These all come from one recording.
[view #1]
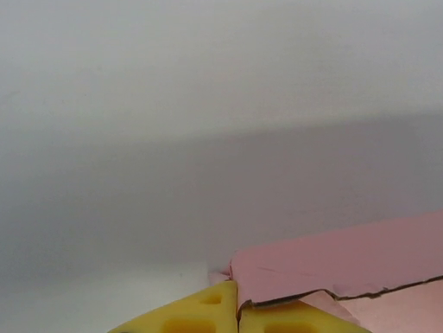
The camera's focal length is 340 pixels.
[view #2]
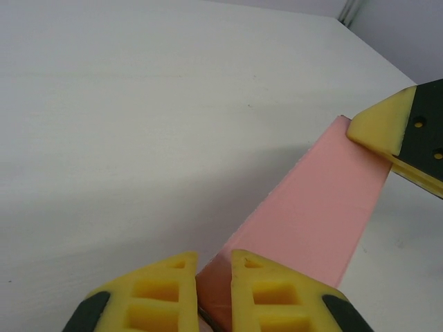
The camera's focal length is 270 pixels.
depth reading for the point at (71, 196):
20.3 centimeters
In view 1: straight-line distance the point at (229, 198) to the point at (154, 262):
5.8 centimeters
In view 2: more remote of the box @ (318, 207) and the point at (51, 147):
the point at (51, 147)
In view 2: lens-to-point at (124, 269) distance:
17.7 centimeters
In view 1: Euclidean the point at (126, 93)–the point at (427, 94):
21.5 centimeters
